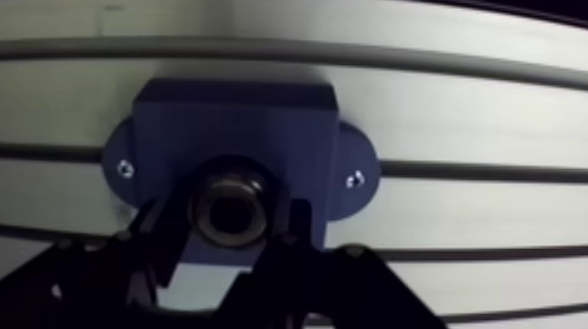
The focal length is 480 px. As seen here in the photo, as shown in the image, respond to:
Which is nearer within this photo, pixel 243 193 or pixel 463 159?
pixel 243 193

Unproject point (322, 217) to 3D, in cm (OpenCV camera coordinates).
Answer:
(1.1, 2.1, 18.9)

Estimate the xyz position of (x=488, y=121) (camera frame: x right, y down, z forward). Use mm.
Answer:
(85, -19, 198)

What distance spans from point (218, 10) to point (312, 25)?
0.036 m

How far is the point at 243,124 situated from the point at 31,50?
4.16 inches

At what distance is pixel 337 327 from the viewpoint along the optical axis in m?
0.127

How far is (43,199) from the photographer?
0.216 m

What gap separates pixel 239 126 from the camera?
17.2cm

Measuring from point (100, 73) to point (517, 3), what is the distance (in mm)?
175

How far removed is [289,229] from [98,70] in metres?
0.105

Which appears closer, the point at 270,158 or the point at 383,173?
the point at 270,158

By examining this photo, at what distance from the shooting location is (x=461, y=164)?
0.707 feet

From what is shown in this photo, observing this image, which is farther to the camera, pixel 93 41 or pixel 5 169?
pixel 5 169

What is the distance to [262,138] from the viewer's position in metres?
0.173

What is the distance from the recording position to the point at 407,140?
20.2 centimetres

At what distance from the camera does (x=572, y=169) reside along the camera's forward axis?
0.712 ft

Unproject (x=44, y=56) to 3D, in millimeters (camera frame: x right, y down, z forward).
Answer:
(-109, -46, 184)

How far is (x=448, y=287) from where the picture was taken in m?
0.246

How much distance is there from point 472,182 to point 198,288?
14.8 centimetres

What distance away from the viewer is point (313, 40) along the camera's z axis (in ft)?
0.592

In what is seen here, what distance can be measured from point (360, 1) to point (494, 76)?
6.8 cm
